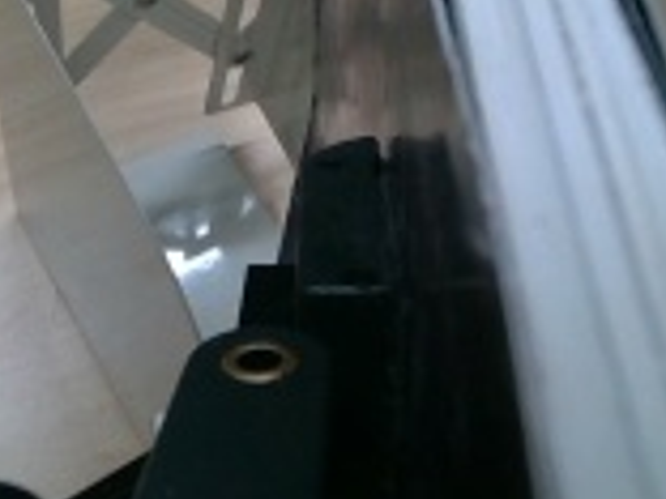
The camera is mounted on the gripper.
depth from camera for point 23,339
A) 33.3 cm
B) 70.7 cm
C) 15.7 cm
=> A) 33.3 cm
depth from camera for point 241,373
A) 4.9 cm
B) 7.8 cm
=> B) 7.8 cm
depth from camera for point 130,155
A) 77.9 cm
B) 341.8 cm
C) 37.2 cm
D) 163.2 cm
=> C) 37.2 cm
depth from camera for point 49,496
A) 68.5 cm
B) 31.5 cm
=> B) 31.5 cm
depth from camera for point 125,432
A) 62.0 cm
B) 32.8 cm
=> B) 32.8 cm
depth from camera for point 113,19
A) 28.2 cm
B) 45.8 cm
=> A) 28.2 cm
